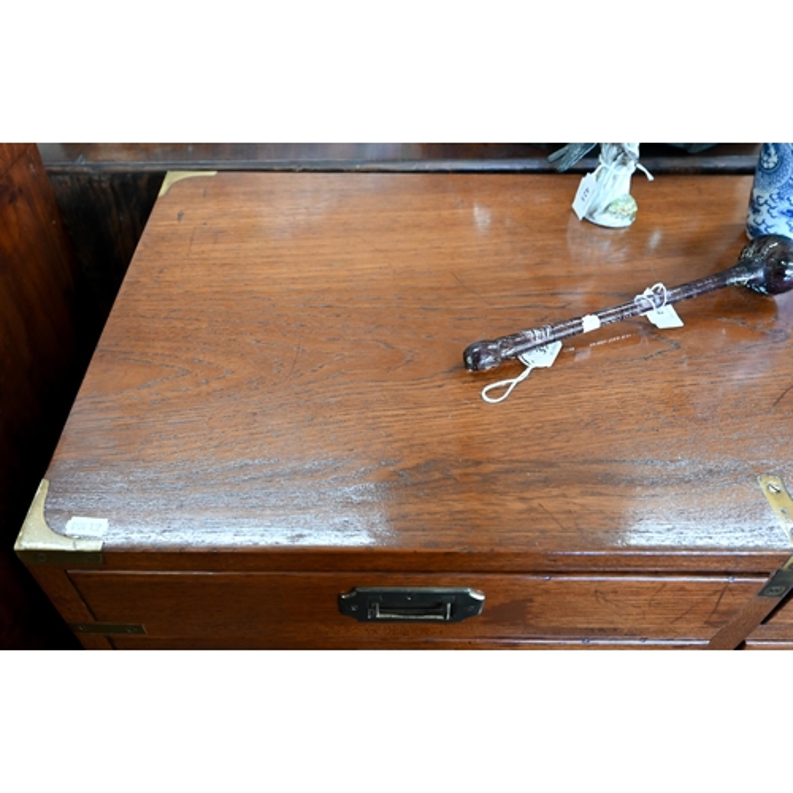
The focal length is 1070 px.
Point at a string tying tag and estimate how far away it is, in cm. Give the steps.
Location: (530, 363)
Endpoints: (484, 400), (560, 341)
Size in the image = √((560 − 484)² + (400 − 341)²) = 96 px
True size ≈ 7.0 cm
Depth = focal length × true size ÷ size in the image = 1070 × 7.0 ÷ 96 = 78.0 cm
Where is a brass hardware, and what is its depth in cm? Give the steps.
Location: (411, 603)
Endpoints: (340, 605), (484, 603)
Size in the image = √((484 − 340)² + (605 − 603)²) = 144 px
True size ≈ 9.8 cm
Depth = focal length × true size ÷ size in the image = 1070 × 9.8 ÷ 144 = 72.8 cm
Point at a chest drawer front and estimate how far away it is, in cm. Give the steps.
Location: (332, 628)
Endpoints: (84, 600), (755, 590)
Size in the image = √((755 − 84)² + (600 − 590)²) = 671 px
True size ≈ 46.4 cm
Depth = focal length × true size ÷ size in the image = 1070 × 46.4 ÷ 671 = 74.0 cm
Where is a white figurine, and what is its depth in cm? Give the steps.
Location: (605, 183)
Endpoints: (590, 143), (620, 227)
Size in the image = √((620 − 590)² + (227 − 143)²) = 89 px
True size ≈ 7.3 cm
Depth = focal length × true size ÷ size in the image = 1070 × 7.3 ÷ 89 = 87.8 cm
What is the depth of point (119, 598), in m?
0.733
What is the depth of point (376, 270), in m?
0.845
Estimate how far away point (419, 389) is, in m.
0.764
